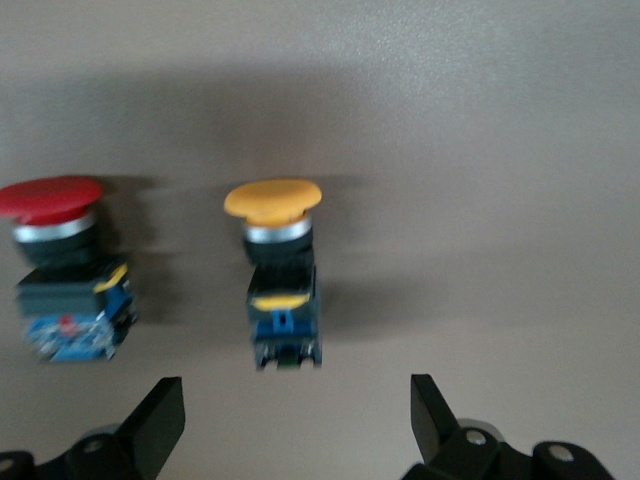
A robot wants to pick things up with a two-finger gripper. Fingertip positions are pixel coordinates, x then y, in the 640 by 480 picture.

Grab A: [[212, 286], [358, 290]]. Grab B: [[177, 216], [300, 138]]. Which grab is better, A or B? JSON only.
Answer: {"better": "A", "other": "slips"}

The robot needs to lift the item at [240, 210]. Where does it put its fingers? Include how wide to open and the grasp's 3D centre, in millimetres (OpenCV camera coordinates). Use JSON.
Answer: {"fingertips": [[229, 270], [339, 269]], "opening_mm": 52, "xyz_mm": [-18, 13, 181]}

